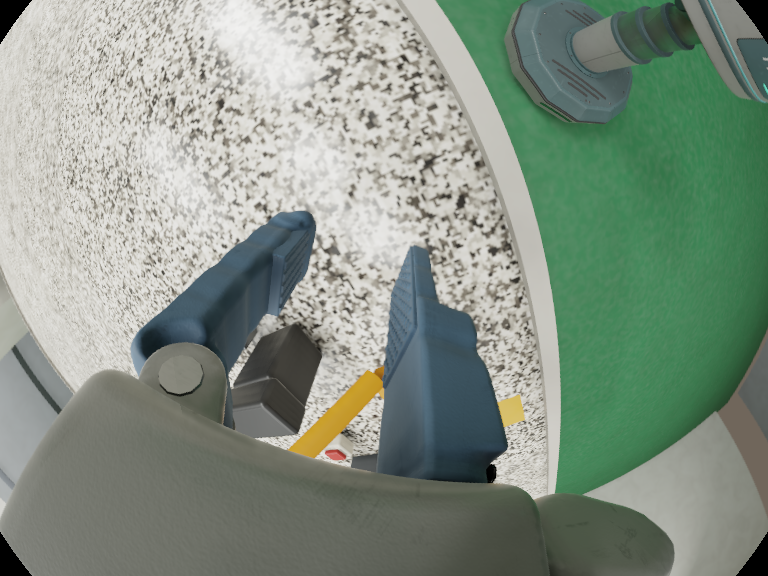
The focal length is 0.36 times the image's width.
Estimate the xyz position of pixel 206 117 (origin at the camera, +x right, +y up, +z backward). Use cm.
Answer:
(-14.8, 14.2, -16.4)

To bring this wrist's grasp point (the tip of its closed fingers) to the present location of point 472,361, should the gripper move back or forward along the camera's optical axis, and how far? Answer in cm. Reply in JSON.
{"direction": "back", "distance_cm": 7.5}

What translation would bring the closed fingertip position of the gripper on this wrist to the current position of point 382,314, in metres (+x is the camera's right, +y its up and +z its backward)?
(-0.009, -0.033, -0.102)

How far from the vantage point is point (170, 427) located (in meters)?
0.025

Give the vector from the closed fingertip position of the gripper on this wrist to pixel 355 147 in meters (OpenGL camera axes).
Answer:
(-0.028, 0.091, -0.034)

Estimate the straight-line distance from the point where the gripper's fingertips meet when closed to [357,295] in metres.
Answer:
0.100

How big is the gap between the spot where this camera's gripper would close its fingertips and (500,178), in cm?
10.0

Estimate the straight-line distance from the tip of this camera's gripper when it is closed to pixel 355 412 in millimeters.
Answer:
91

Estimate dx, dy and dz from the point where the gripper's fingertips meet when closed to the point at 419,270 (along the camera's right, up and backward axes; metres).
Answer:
(0.007, -0.002, 0.034)

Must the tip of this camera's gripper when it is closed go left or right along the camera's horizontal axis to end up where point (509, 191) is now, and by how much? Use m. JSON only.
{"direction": "right", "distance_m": 0.080}

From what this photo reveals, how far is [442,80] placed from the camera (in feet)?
0.488

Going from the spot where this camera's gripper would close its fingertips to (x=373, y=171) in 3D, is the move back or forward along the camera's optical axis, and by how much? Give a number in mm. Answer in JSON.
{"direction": "forward", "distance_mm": 42}

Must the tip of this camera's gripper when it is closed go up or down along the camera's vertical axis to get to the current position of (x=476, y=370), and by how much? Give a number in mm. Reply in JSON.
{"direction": "down", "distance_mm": 31}

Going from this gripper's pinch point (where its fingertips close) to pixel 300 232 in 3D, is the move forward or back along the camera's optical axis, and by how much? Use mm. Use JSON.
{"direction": "back", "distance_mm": 32}

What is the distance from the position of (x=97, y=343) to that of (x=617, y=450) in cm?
448.8

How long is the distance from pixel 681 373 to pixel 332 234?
3.374 metres

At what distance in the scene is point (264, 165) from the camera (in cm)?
18.6

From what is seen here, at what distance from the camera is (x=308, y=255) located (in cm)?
12.9

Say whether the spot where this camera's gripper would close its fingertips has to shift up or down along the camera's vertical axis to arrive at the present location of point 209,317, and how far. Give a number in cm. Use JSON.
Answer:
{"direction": "down", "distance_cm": 1.7}

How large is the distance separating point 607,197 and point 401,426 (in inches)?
54.41
